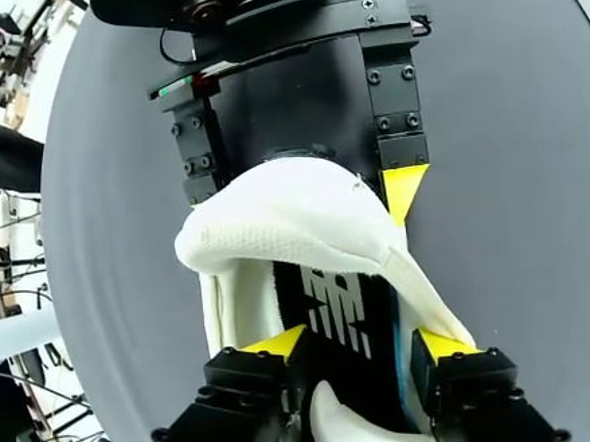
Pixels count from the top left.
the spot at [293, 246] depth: 8 centimetres
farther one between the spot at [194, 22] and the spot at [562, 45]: the spot at [562, 45]
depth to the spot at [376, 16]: 8 centimetres
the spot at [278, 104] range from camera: 18 centimetres
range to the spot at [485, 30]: 14 centimetres
